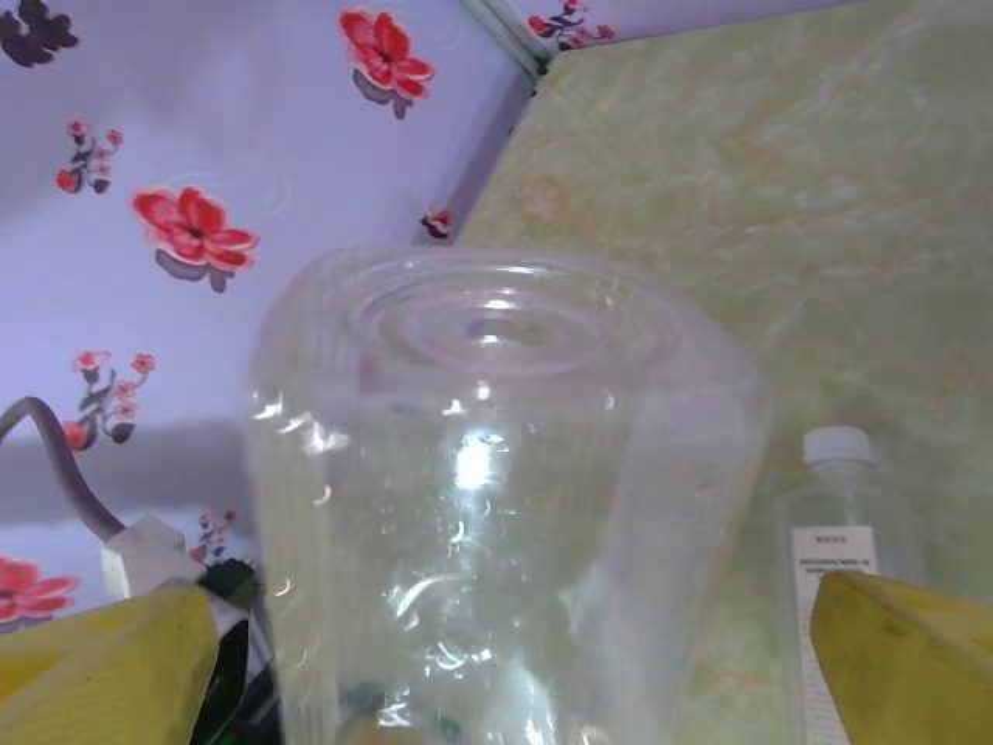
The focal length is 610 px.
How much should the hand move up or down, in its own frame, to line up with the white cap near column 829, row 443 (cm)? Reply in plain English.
In the gripper's frame, the vertical correction needed to align with the white cap near column 829, row 443 is 8.4cm down.

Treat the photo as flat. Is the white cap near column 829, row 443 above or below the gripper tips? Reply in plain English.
The white cap near column 829, row 443 appears above the gripper tips in the photo.

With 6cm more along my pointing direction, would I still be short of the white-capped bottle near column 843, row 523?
yes

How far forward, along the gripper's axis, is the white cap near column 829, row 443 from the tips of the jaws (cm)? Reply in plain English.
Close to 18.7cm.

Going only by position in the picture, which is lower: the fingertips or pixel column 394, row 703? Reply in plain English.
In the picture, pixel column 394, row 703 appears lower than the fingertips.

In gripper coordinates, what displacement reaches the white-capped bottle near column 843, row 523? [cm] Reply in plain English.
Go 15.0cm to the right, 9.9cm down and 14.4cm forward.

